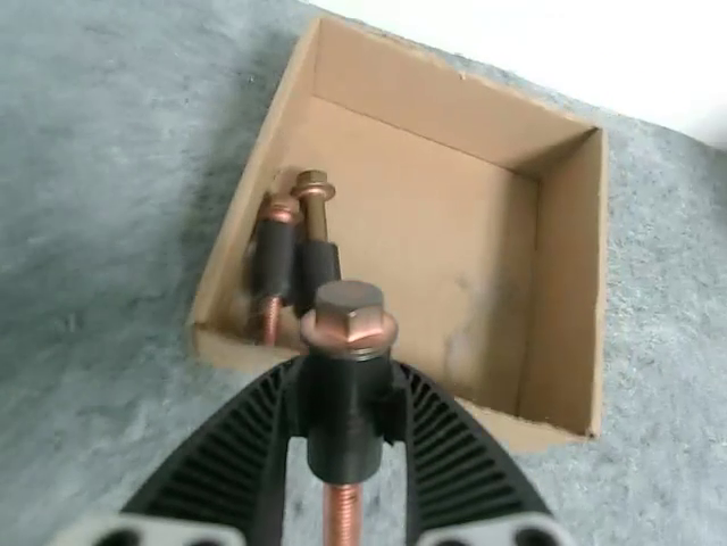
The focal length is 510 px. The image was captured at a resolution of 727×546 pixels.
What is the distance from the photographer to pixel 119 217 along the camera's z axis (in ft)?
0.726

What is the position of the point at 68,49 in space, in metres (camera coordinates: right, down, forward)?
(-0.148, -0.108, 0.247)

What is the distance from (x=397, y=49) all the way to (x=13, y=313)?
7.66 inches

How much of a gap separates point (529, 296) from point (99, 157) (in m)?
0.214

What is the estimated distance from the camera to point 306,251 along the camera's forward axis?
0.724ft

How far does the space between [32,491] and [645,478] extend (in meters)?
0.255

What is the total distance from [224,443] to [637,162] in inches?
12.58

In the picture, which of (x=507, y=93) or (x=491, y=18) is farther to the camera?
(x=491, y=18)

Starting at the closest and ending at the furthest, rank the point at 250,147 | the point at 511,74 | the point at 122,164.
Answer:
the point at 122,164, the point at 250,147, the point at 511,74

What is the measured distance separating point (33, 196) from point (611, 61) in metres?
0.309

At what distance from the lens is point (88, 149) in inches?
9.04

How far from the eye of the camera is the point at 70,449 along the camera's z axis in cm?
18.3

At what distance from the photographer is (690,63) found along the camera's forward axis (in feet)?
0.966

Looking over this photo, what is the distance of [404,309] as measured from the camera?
24.1 centimetres

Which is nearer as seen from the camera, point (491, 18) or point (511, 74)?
point (491, 18)

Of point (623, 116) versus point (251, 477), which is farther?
point (623, 116)

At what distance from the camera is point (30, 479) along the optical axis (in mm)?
176

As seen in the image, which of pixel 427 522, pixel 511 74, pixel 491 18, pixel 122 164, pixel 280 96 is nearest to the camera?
pixel 427 522

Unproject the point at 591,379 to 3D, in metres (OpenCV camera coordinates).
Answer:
(0.081, 0.040, 0.195)

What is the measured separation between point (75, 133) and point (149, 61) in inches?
2.13

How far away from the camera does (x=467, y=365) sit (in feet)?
0.779

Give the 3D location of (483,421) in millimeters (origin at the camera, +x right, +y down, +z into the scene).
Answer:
(39, 54, 187)

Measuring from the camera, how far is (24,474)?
0.176 metres
